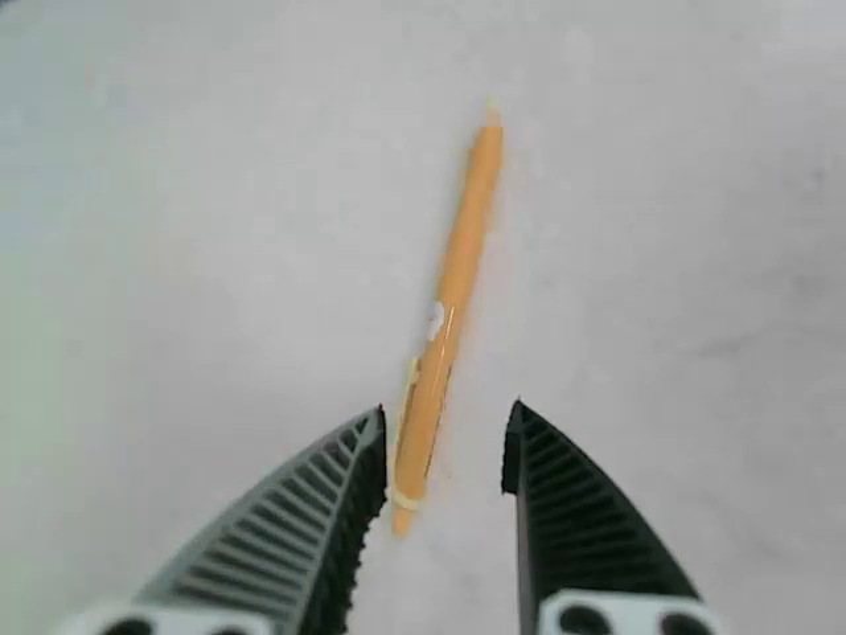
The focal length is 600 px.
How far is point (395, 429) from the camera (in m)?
0.207
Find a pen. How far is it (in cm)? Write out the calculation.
Location: (456, 278)
Endpoints: (394, 530), (496, 109)
Size in the image = √((496 − 394)² + (530 − 109)²) = 433 px
True size ≈ 15.0 cm
Distance from the camera = focal length × true size / size in the image = 600 × 15.0 / 433 = 20.8 cm
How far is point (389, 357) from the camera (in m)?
0.210
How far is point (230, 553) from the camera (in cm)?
9.0
